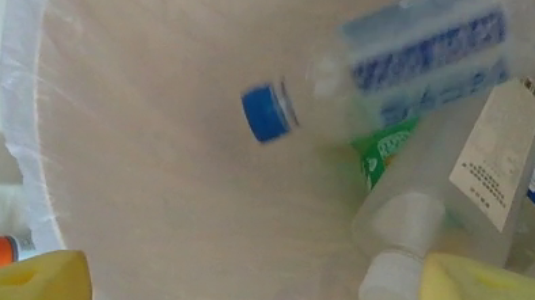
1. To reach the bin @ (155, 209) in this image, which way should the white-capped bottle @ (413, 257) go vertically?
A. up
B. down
A
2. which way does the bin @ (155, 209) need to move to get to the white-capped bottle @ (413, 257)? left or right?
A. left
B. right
B
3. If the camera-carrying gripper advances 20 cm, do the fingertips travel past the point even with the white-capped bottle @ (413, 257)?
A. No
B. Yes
B
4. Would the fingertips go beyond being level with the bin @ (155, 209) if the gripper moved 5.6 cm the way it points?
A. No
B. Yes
A
